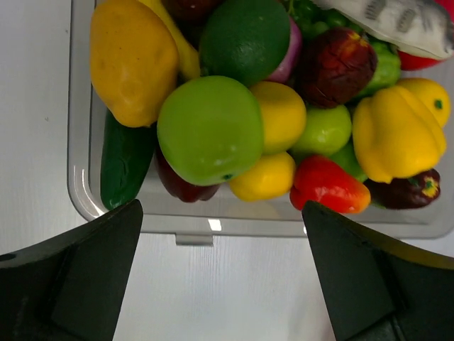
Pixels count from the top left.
**Question:** Which side of the green apple near (210, 126) is the red fruit near (320, 181) not on, right or left?
**Answer:** left

**Question:** From the camera's view, which side of the red fruit near (320, 181) should you push, left or right, to slide it toward the green apple near (210, 126)?
**Answer:** right

**Question:** In a depth map where nearer surfaces are rendered brighter, which of the green apple near (210, 126) or the red fruit near (320, 181) would appear darker?
**Answer:** the red fruit

